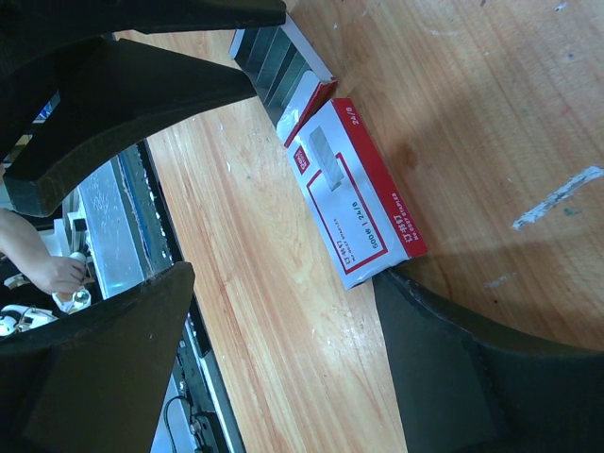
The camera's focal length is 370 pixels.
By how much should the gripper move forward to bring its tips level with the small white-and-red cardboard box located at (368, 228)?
0.6 cm
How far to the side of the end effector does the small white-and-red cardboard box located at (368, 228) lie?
3.2 cm to the right
